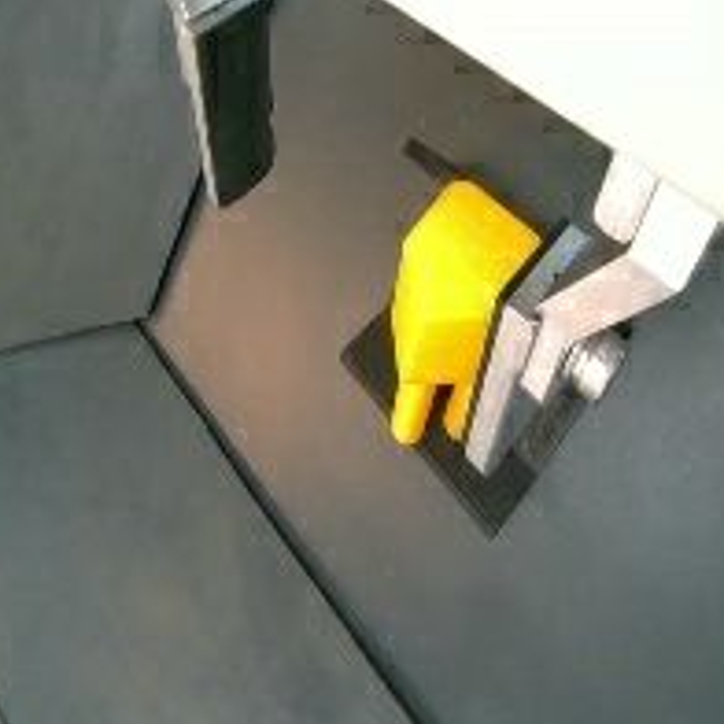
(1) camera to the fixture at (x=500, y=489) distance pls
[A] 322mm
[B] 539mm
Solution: A
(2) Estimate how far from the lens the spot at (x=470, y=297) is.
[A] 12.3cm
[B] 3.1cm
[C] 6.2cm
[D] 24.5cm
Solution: D
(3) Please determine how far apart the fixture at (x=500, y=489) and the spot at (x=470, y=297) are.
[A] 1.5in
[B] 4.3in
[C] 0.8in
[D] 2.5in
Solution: B
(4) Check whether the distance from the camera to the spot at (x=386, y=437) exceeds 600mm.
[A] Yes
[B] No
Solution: B
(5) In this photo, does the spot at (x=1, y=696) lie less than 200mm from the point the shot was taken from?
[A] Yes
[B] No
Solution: B
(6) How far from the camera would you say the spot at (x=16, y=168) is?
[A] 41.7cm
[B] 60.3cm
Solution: A
